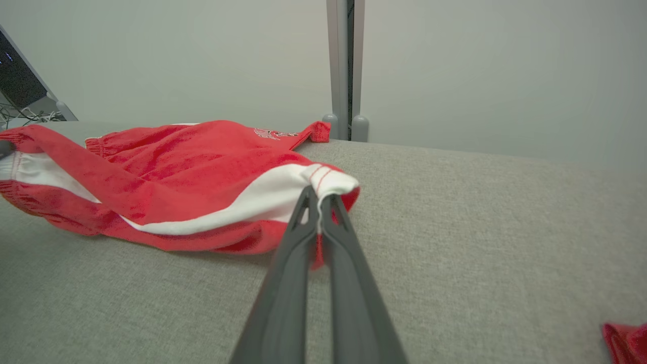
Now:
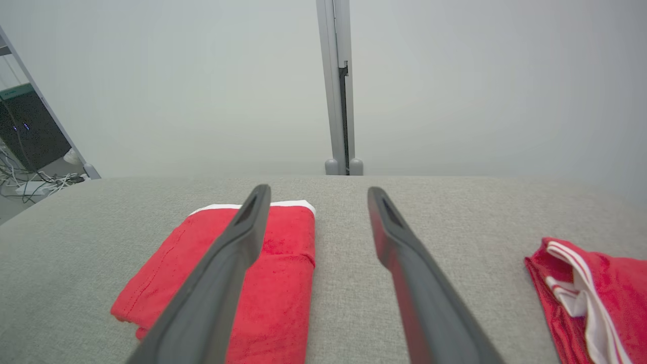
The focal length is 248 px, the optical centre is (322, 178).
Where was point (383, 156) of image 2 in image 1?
[394, 115]
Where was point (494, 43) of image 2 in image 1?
out of view
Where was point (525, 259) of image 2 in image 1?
[606, 326]
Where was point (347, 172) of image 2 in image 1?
[348, 130]
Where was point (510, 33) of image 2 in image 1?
out of view
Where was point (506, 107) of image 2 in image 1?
[570, 61]
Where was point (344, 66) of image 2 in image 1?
out of view
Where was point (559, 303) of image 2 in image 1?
out of view
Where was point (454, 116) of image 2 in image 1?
[496, 67]
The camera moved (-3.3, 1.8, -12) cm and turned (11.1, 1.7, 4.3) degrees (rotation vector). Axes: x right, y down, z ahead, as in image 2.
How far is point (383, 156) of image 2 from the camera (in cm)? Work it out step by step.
Match in image 1: (394, 115)
Lens distortion: small
With the camera's turn undone = (394, 115) rotated by (-11.1, -1.7, -4.3) degrees = (381, 160)
Disparity in y = 160 − 156 = 4 px, too small to triangulate
Depth by eye ≈ 68.0 cm
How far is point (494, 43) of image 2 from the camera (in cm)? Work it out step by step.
Match in image 1: out of view, so can't triangulate
Depth by eye ≈ 48.5 cm
